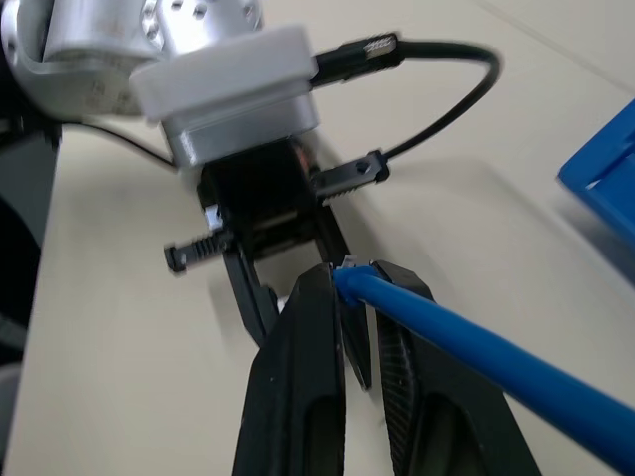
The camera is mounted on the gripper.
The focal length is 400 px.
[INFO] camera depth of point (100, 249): 25.5 cm.
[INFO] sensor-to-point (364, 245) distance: 22.9 cm.
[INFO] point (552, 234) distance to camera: 22.2 cm.
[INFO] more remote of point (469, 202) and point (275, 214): Point (469, 202).
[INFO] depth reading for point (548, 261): 21.3 cm.
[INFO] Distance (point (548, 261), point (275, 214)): 15.5 cm.
